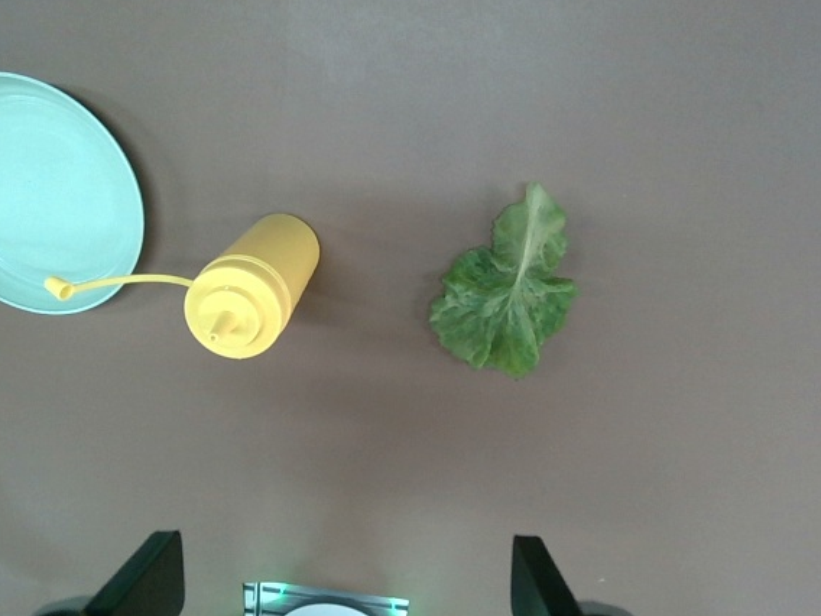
> Along the hand's up/down axis, how far is the lettuce leaf at x=506, y=294 from the gripper's pointing line? Roughly is fine.
66 millimetres up.
> Forward gap along the tool axis between gripper tips and the lettuce leaf at x=506, y=294? Roughly is fine.
329 millimetres.
> Relative to the gripper, how far over to the left or right is the lettuce leaf at x=506, y=294? Roughly is fine.
115 millimetres right.
